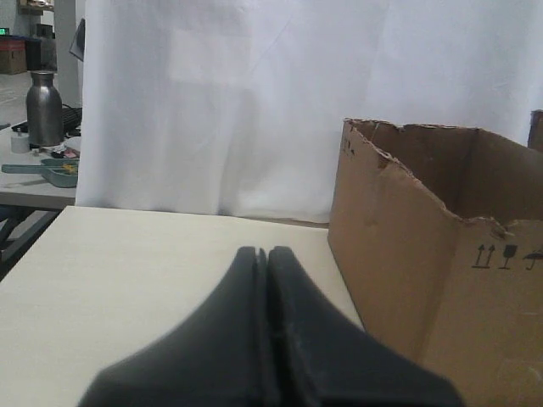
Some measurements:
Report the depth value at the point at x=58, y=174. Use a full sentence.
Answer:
The image puts the point at x=58, y=174 at a depth of 803 mm.
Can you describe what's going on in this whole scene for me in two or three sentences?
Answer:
A dark gripper reaches over a pale, mostly empty tabletop with a white sheet hanging behind it. An open cardboard box stands on the right. In the background on the left, a metal bottle and some assorted items sit on another surface.
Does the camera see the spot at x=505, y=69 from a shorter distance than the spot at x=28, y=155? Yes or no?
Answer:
Yes.
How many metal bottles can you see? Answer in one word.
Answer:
One
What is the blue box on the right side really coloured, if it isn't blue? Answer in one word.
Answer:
Brown
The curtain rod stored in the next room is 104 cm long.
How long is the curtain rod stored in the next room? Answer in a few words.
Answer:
104 cm
